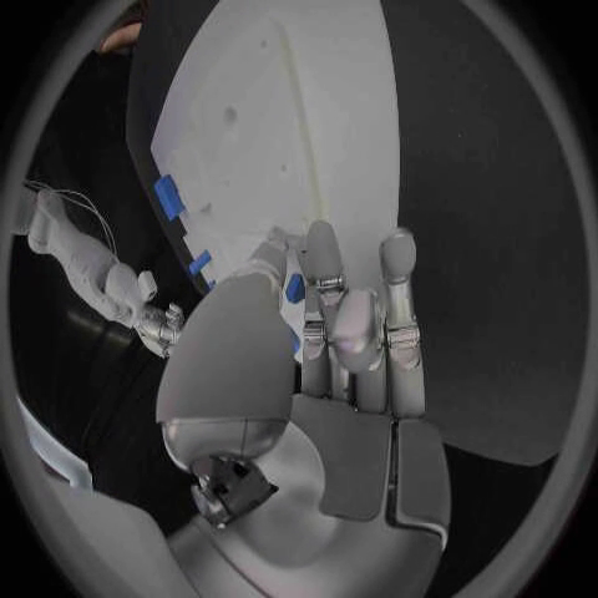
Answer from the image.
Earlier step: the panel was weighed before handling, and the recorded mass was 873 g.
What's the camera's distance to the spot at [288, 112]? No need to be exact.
about 0.07 metres

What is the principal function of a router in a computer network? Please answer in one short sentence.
A router forwards data packets between different networks.

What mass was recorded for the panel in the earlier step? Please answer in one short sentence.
The recorded mass of the panel was 873 g.

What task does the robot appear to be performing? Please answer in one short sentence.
The robot appears to be handling a large pale panel that has small blue pieces along its edge.

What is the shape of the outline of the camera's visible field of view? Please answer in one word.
Round

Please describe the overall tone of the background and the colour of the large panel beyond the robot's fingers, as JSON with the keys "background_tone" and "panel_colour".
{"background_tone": "dark", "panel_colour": "white"}

